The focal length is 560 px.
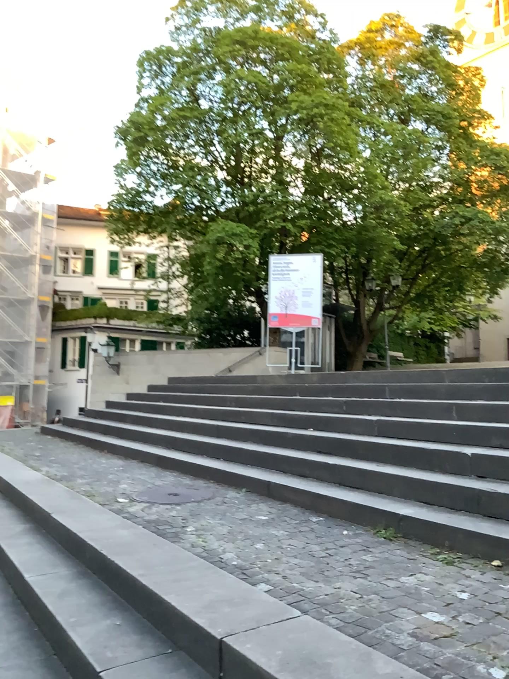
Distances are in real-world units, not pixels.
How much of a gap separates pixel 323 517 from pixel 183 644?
175cm

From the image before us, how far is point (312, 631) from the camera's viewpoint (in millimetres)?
1891

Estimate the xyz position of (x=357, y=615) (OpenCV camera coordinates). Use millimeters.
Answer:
(380, 1031, 2057)

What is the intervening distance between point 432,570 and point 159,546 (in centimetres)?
132

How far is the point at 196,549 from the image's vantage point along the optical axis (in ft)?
9.55

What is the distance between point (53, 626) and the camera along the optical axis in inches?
96.6

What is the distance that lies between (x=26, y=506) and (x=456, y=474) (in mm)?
3117

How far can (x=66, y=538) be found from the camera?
3521 millimetres

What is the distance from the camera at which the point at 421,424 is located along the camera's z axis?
4.41 metres

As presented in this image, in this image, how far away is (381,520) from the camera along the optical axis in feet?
10.9

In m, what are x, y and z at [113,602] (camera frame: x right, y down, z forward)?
(-0.62, 1.21, 2.53)

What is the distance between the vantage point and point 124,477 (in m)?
4.87

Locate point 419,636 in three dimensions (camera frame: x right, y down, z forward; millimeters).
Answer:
(551, 1013, 1880)

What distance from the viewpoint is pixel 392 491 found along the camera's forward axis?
141 inches

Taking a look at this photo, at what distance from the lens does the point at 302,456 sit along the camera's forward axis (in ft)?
15.7
